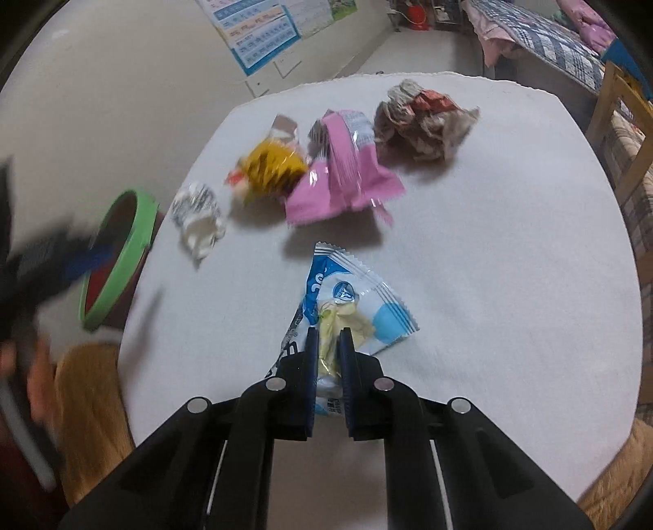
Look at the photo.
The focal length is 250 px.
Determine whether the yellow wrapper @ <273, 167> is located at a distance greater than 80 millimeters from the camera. Yes.
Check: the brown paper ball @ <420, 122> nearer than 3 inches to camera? No.
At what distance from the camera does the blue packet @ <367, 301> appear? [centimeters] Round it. 13 centimeters.
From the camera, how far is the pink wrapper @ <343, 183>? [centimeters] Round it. 14 centimeters.
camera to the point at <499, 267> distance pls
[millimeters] 139 millimeters.
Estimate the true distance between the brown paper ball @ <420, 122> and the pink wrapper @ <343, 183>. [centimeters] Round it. 8 centimeters.
